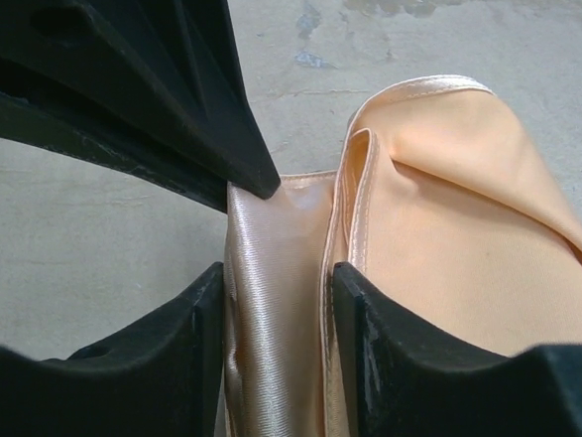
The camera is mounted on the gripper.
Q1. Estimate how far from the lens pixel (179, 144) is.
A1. 104 mm, roughly.

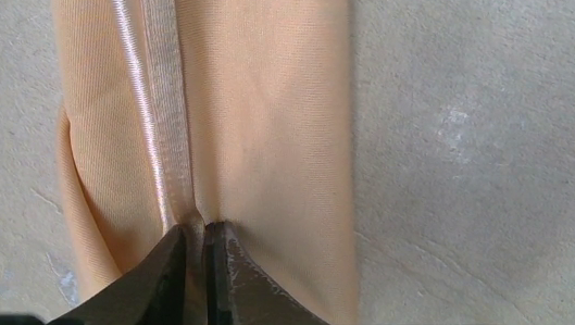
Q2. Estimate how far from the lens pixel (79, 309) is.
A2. 80 mm, roughly.

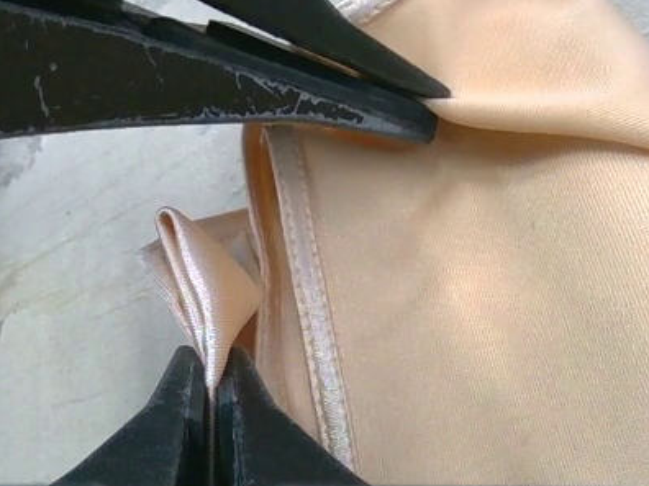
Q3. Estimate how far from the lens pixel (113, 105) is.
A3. 113 mm, roughly.

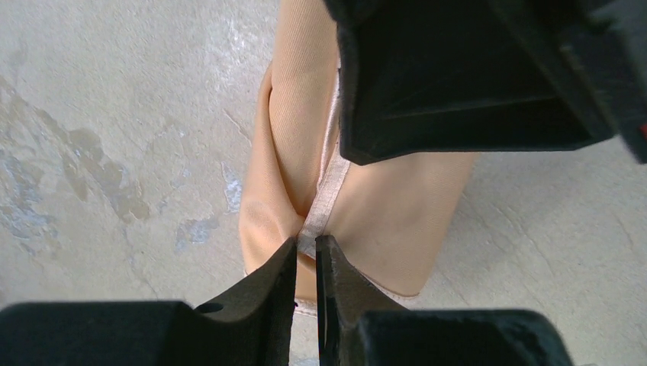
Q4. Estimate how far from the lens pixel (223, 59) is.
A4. 135 mm, roughly.

